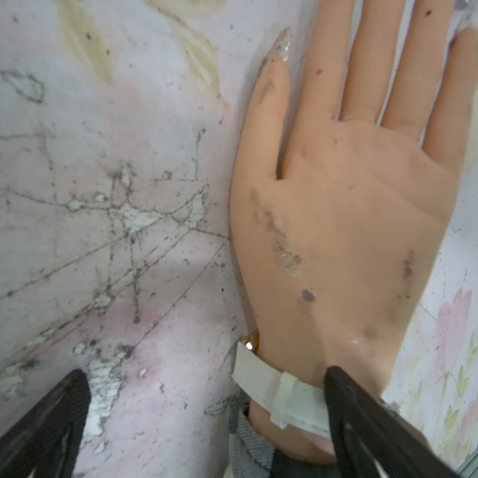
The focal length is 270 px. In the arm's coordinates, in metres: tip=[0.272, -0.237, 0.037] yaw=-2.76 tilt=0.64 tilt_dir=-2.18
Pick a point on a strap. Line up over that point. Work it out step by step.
Strap: at (292, 400)
Going straight down, the gripper lands at: (175, 350)
Gap right in the image ≈ 0.034 m
Gap up in the image ≈ -0.012 m
Image right, in the arm's axes = (cos(yaw), sin(yaw)) = (cos(-2.76), sin(-2.76)) = (-0.928, -0.372)
Image up, in the arm's axes = (-sin(yaw), cos(yaw)) = (0.372, -0.928)
Move = gap right × image right + gap up × image up = 0.034 × (-0.928, -0.372) + (-0.012) × (0.372, -0.928) = (-0.036, -0.002) m
New position = tip + move = (0.272, -0.237) + (-0.036, -0.002) = (0.236, -0.239) m
Distance to move = √((-0.036)² + (-0.002)²) = 0.036 m
Lined up before moving (within 0.02 m)? 0.036 ≥ 0.02, so no
